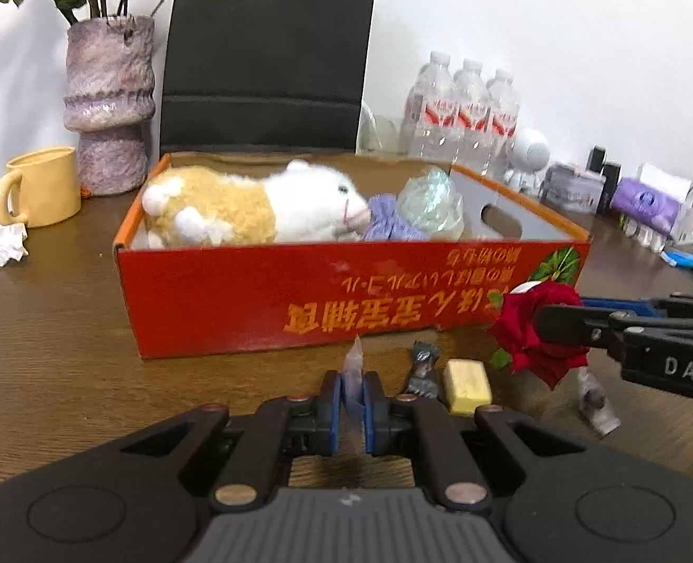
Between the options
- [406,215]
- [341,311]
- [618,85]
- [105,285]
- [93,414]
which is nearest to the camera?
[93,414]

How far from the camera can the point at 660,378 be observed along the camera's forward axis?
0.306 feet

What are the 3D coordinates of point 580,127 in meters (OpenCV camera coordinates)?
(0.493, -0.326, 0.677)

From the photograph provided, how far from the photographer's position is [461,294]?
24.5 centimetres

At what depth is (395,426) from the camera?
9.7 centimetres

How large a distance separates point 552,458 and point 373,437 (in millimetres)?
47

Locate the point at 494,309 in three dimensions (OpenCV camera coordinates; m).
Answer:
(0.105, 0.020, 0.265)

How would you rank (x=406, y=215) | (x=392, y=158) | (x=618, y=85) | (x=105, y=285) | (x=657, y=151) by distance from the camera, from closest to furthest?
(x=105, y=285) < (x=406, y=215) < (x=392, y=158) < (x=618, y=85) < (x=657, y=151)

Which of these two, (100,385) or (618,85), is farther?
(618,85)

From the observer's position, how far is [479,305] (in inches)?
10.11

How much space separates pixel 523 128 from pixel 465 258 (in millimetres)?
533

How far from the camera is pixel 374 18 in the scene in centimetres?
50.9

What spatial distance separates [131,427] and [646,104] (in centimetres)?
110.5

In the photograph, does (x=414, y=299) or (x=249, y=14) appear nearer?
(x=414, y=299)

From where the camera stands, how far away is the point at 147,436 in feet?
0.248

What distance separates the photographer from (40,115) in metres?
0.447

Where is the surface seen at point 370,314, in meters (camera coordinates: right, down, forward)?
(0.014, 0.020, 0.230)

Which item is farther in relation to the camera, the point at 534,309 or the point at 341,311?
the point at 341,311

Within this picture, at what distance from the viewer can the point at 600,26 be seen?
1.847 ft

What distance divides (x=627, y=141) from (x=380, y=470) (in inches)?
37.70

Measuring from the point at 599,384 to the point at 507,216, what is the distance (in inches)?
8.08

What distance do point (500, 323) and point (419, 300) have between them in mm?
52

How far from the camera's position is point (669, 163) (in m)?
0.777
